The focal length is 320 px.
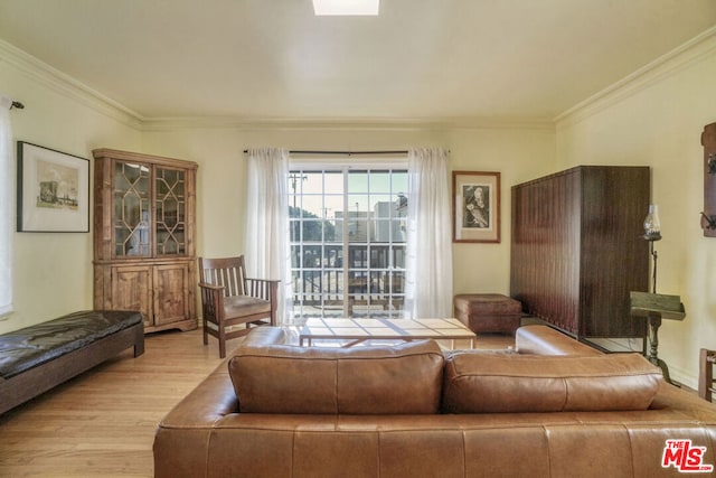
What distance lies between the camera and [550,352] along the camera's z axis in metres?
1.47

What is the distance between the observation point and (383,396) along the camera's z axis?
930 millimetres

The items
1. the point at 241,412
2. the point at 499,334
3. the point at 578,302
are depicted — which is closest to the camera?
the point at 241,412

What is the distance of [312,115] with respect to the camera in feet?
12.3

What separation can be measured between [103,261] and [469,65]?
3770mm

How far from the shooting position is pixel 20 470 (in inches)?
62.1

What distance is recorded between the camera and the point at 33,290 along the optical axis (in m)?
2.65

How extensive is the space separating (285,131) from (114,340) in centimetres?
272

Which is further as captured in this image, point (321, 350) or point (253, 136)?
point (253, 136)

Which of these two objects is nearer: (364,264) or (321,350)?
(321,350)

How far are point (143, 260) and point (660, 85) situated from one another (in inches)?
194

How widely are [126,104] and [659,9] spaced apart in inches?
179

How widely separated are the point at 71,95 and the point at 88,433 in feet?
9.49

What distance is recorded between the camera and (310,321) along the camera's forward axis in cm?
284

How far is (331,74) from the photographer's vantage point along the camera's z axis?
2.76 m

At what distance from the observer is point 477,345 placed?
3.28 metres

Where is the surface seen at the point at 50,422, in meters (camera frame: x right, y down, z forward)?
(-1.86, 1.11, 1.96)

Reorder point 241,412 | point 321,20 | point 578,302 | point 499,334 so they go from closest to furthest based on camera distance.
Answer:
point 241,412, point 321,20, point 578,302, point 499,334

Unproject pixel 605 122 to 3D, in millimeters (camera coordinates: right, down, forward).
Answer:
(2424, -1138, 3170)

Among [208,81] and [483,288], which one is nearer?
[208,81]

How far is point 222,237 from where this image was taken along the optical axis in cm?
396

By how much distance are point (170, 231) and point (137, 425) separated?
2.21 m

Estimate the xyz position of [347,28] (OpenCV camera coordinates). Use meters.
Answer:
(-0.07, -1.40, 2.15)
